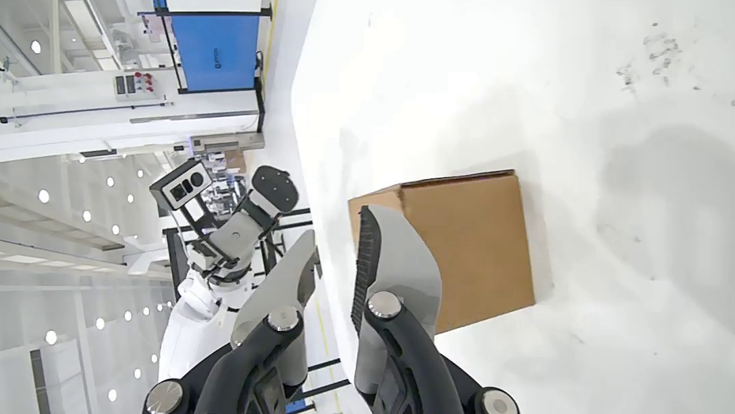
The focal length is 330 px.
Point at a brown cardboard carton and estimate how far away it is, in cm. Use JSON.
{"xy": [468, 219], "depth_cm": 18.2}
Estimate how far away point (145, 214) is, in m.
5.47
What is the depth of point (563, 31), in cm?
14.8
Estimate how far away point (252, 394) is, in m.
0.07
